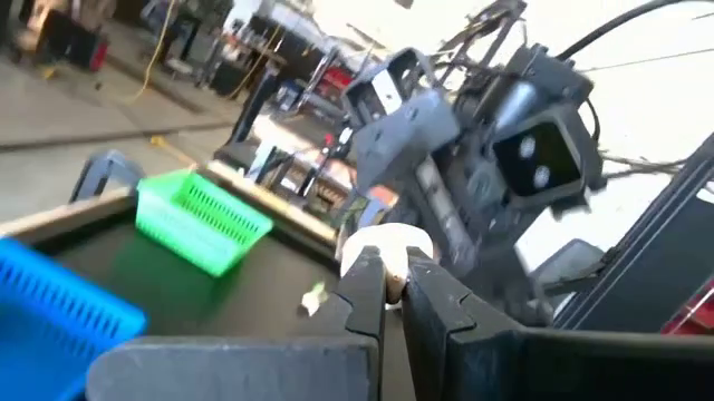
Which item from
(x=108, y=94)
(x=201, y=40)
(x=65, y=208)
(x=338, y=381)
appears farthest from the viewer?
(x=201, y=40)

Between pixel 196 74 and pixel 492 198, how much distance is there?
5.491m

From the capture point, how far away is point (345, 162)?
67.90 inches

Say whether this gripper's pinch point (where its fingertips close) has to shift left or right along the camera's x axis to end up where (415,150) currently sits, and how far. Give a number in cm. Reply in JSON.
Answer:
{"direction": "right", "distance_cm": 2.2}

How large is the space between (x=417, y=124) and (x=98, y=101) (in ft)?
12.180

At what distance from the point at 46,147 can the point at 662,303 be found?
9.337 ft

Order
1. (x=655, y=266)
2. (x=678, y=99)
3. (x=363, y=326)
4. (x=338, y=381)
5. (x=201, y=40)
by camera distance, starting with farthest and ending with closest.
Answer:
(x=201, y=40)
(x=678, y=99)
(x=655, y=266)
(x=363, y=326)
(x=338, y=381)

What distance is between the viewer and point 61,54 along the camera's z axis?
3393mm

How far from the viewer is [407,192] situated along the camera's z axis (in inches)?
9.08

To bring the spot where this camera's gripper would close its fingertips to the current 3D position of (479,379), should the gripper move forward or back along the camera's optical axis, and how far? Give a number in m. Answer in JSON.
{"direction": "back", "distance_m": 0.061}

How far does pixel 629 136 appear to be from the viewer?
246.2 cm

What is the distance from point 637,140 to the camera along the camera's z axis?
244.5 cm

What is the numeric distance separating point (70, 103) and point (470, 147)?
349.6 cm

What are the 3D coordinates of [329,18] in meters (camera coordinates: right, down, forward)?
(-0.331, -2.081, 4.036)

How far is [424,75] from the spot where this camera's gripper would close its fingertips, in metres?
0.147

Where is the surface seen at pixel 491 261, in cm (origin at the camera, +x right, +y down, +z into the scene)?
(7.7, 3.4, 21.1)

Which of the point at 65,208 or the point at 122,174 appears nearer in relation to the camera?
the point at 65,208

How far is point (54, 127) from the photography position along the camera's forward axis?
2331 millimetres

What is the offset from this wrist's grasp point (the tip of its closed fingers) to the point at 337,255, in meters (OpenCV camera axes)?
(-0.050, 0.078, 0.561)

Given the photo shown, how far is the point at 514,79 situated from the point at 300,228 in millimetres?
517

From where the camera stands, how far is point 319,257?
2.137 feet

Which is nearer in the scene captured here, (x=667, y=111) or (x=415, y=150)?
(x=415, y=150)

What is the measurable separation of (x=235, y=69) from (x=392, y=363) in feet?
16.810

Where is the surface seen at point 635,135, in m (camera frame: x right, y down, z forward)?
(1.890, -0.467, 2.447)

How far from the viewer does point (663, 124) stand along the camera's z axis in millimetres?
2379

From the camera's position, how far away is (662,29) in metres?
2.328
